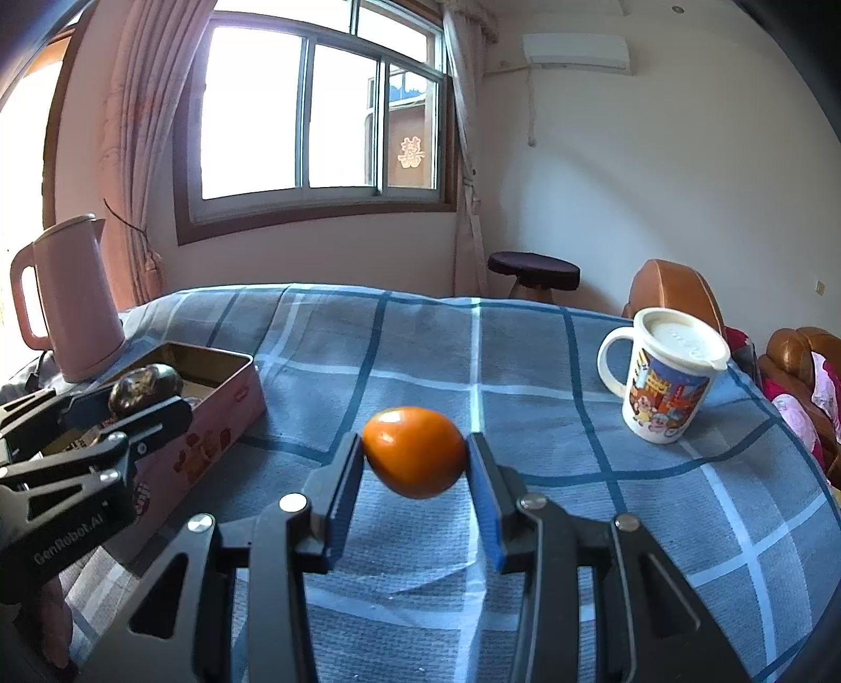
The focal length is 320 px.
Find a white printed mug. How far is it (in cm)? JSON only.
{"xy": [678, 354], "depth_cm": 17.8}
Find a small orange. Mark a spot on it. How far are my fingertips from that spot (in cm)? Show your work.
Where the fingertips would meet: pixel (414, 447), depth ≈ 12.9 cm
Small orange: pixel (416, 451), depth ≈ 10.5 cm
Ahead = object depth − fingertip depth = 10.5 − 12.9 = -2.4 cm
Right of the fingertips ≈ 0.0 cm
Down from the fingertips ≈ -0.5 cm
Total distance = √(ahead² + right² + down²) = √((-2.4)² + 0.0² + (-0.5)²) = 2.5 cm
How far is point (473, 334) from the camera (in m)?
0.324
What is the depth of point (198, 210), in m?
0.939
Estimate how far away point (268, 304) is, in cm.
37.0
